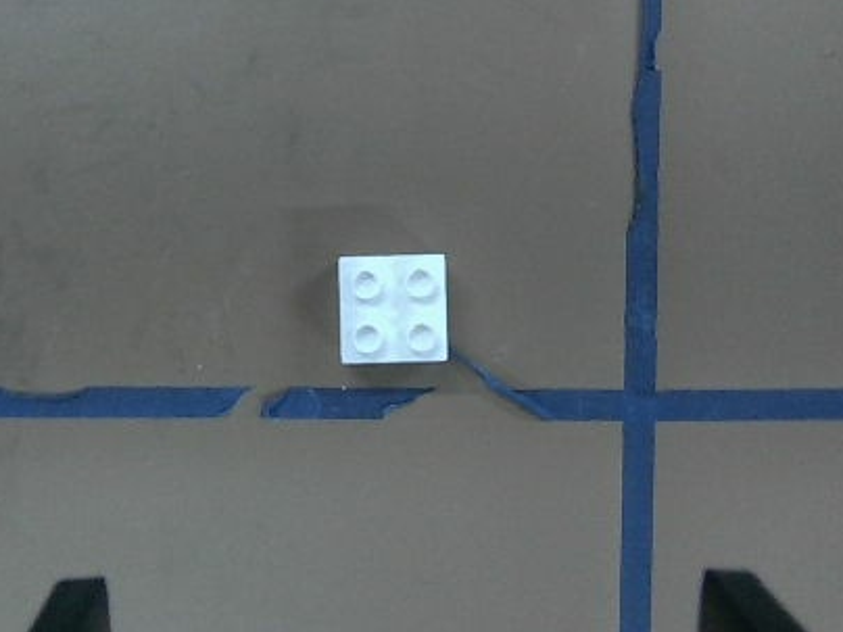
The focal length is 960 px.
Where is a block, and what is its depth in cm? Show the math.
Location: (391, 295)
Opposite edges: (391, 255), (394, 361)
Size in the image = √((394 − 391)² + (361 − 255)²) = 106 px
Physical size ≈ 3.1 cm
Distance = focal length × physical size / size in the image = 960 × 3.1 / 106 = 28.1 cm
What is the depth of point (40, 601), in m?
0.302
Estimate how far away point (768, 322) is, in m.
0.304
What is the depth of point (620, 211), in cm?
30.4
